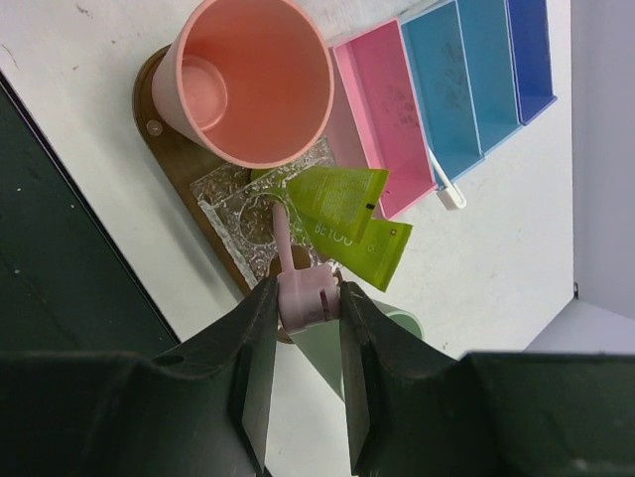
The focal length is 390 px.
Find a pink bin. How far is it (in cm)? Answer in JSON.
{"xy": [373, 128], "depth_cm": 43.1}
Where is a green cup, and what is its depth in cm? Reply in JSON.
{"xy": [318, 342], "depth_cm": 31.4}
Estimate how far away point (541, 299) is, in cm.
76.1
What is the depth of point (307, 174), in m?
0.270
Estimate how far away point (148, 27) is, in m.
0.297
